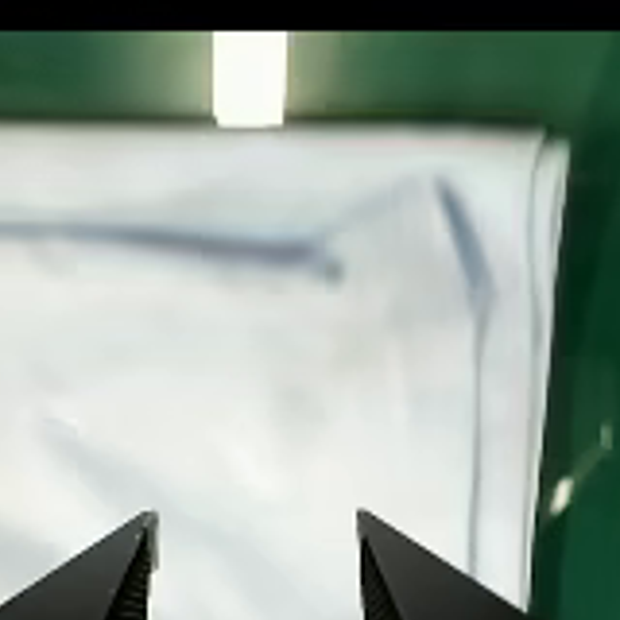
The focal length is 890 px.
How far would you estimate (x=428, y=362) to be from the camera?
0.745ft

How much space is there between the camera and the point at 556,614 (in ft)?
0.784

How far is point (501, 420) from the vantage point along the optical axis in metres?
0.227

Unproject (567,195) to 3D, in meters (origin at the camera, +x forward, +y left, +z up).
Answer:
(0.208, -0.056, 0.025)

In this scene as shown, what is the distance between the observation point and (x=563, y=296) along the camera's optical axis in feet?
0.703

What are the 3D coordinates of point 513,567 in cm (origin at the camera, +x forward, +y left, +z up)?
(23.7, -5.4, -6.8)

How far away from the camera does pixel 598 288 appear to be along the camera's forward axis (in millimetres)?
211

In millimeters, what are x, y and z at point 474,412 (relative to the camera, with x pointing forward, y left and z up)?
(228, -41, -26)

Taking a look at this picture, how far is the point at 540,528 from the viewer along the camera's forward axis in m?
0.232

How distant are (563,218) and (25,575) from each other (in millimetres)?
208

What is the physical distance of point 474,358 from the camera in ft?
0.735

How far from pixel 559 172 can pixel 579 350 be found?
42 millimetres

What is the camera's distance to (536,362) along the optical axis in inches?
8.66

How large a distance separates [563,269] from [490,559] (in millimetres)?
81

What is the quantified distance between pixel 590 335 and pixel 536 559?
0.063 m

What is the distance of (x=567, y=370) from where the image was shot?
0.717 ft
